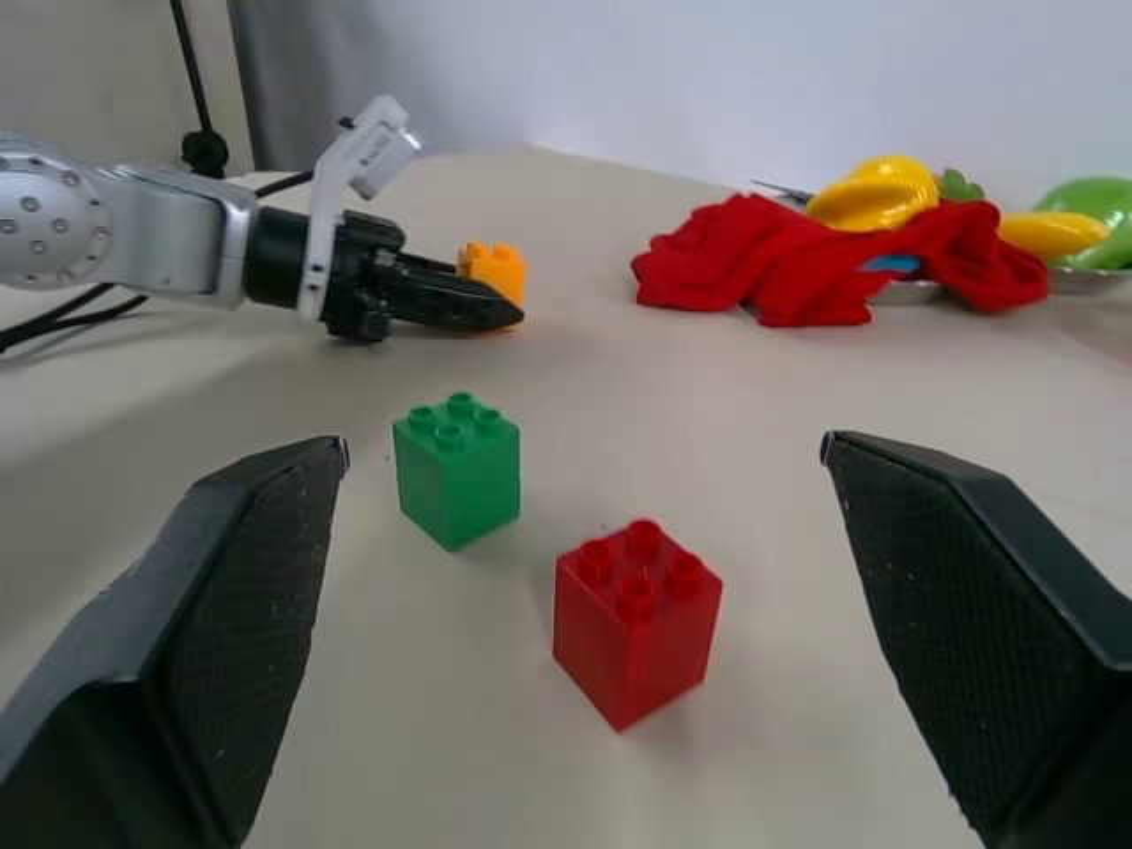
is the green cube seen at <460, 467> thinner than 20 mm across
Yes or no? no
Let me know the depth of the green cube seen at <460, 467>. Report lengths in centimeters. Somewhere near 22.5 cm.
